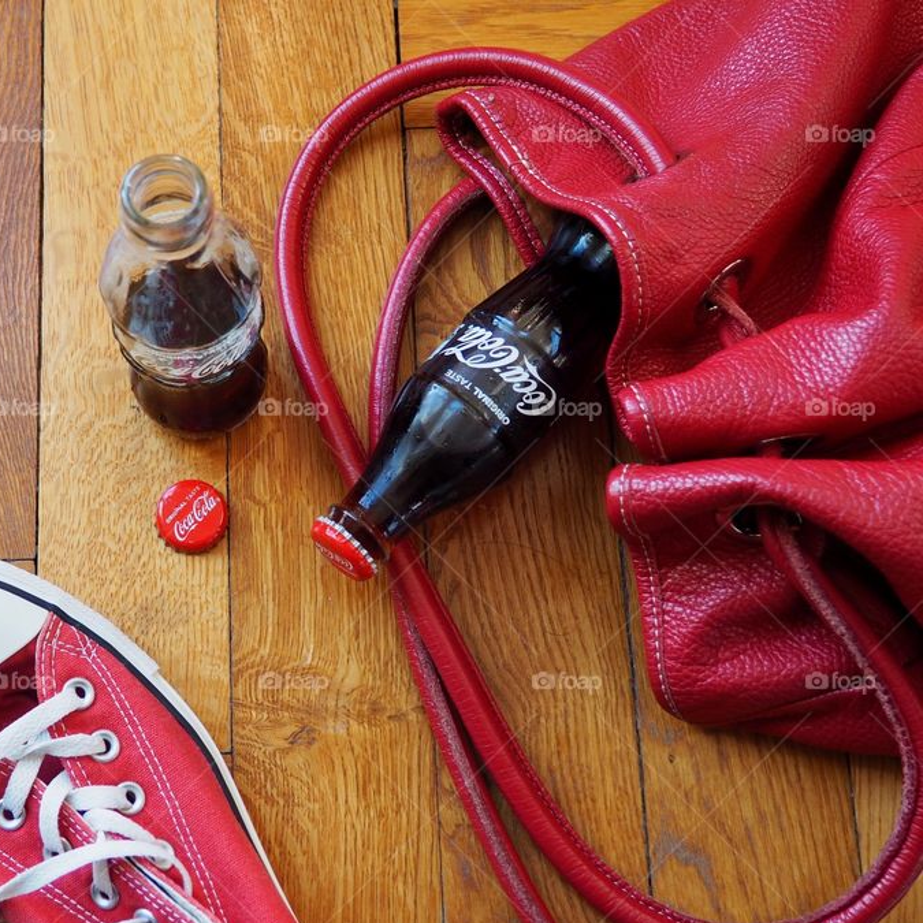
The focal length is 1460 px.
Input: I'd like the distance from the camera to the coca-cola bottle located at [482, 397]. I need it in cm.
Output: Somewhere near 56.7 centimeters.
Input: Distance of point [170, 123] from the lens? I need it in cm.
Output: I'd estimate 67.2 centimeters.
Input: Report the depth value at point [152, 185]. I need it in cm.
Output: Its depth is about 54.5 centimeters.
Input: i need the depth for point [435, 558]
I need it in cm.
Output: It's about 63.6 centimeters away.
Input: Can you tell how far point [92, 166] is from the camera? I need it in cm.
Output: About 66.9 centimeters.
Input: Please compute the straight-line distance between the coca-cola bottle located at [482, 397] and point [435, 558]. I need it in cm.
Output: It's about 9.6 centimeters.
Input: Using depth, how far is point [170, 123] from point [152, 185]? I need it in cm.
Output: Approximately 13.7 centimeters.
